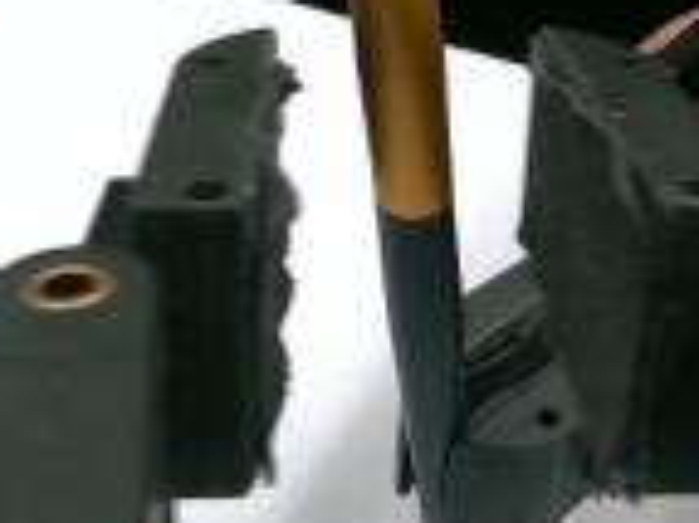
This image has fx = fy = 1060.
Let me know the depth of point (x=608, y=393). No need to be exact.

9 centimetres

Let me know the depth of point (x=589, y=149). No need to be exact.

10 centimetres

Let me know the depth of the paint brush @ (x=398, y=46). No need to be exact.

9 centimetres

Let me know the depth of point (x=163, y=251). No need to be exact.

8 centimetres

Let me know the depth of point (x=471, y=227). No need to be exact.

40 centimetres

